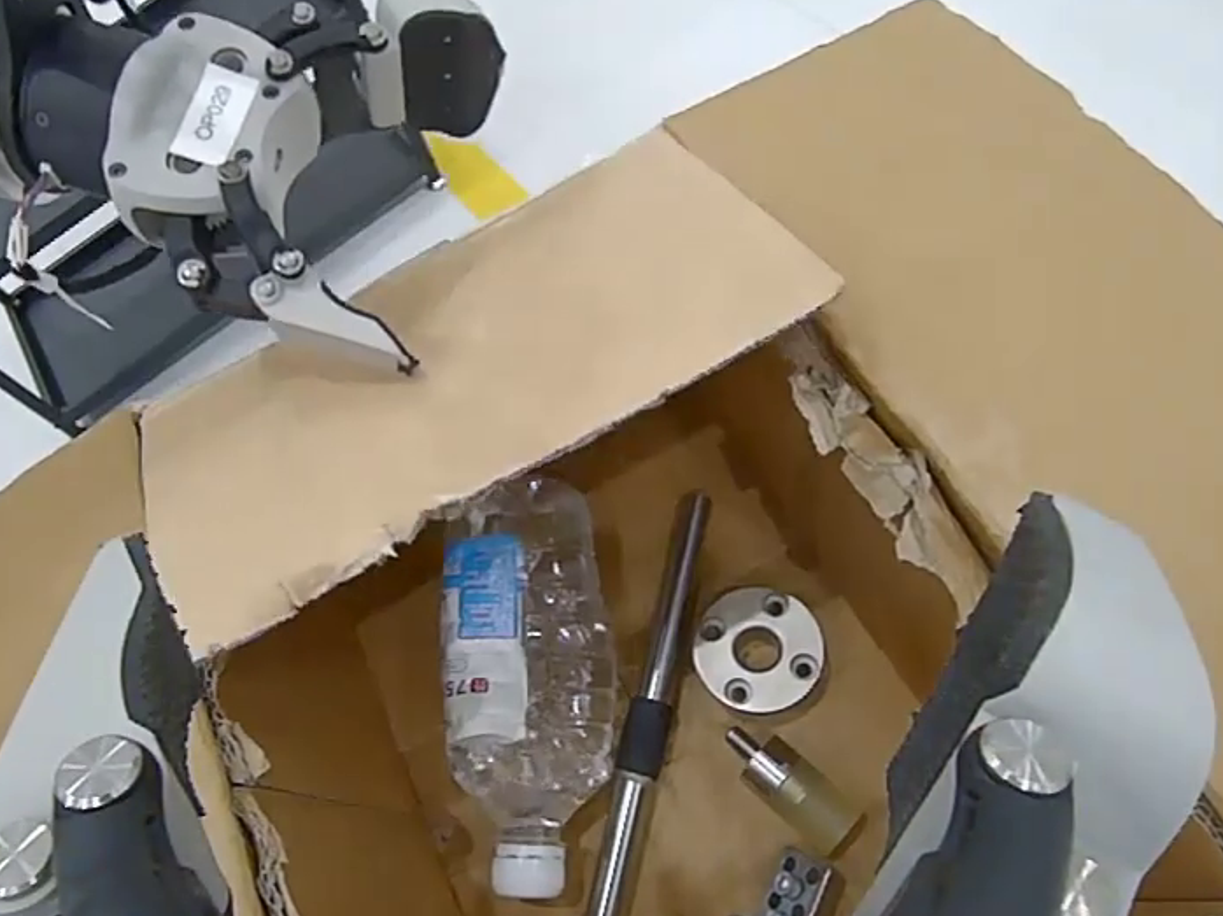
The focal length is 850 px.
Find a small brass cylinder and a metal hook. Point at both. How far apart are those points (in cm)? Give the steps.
Small brass cylinder: at (801, 783), depth ≈ 34.4 cm
Metal hook: at (792, 897), depth ≈ 32.6 cm
Gap across the image ≈ 3.9 cm
Depth gap = 34.4 − 32.6 = 1.8 cm
Straight-line distance = √(gap across the image² + depth gap²) = √(3.9² + 1.8²) = 4.3 cm
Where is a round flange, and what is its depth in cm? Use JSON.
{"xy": [761, 645], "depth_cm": 37.6}
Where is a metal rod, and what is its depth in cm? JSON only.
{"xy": [645, 743], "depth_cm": 36.1}
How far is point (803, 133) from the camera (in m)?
0.300
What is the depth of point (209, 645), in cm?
25.3
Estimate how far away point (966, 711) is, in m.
0.088
